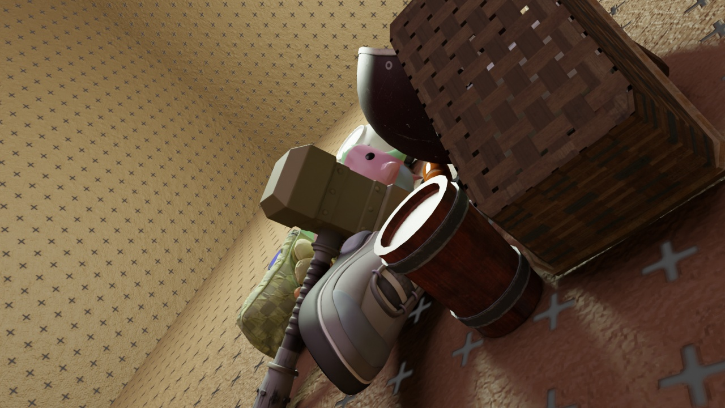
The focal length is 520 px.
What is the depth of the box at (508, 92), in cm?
57.4
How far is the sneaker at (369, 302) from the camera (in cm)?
48.2
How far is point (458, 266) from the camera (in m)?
0.38
